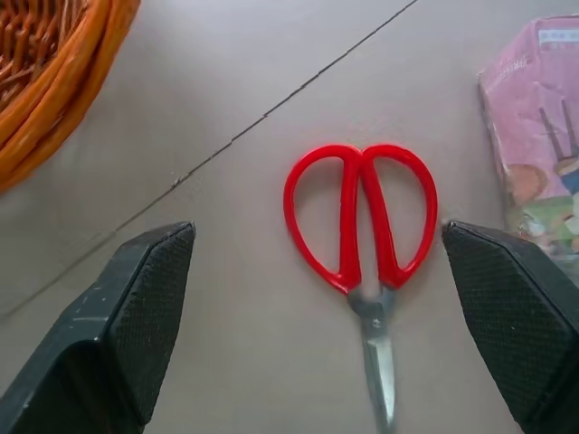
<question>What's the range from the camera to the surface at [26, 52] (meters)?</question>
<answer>0.182 meters.</answer>
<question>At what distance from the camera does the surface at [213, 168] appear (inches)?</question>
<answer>7.7 inches.</answer>
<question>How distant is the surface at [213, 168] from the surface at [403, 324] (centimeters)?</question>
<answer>13.3 centimeters.</answer>
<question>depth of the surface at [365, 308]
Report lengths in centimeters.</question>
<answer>18.9 centimeters.</answer>
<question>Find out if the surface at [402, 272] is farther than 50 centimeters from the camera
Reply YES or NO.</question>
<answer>NO.</answer>
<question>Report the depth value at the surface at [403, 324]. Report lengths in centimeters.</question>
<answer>19.1 centimeters.</answer>
